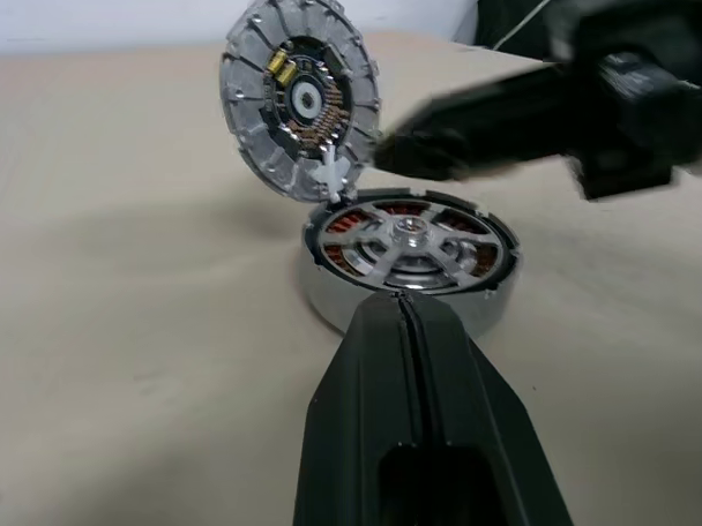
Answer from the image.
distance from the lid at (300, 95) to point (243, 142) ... 4.3 cm
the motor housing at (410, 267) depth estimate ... 18.7 cm
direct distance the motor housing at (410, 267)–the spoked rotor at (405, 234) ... 2.1 cm
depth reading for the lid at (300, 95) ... 20.9 cm
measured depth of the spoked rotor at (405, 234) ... 20.2 cm
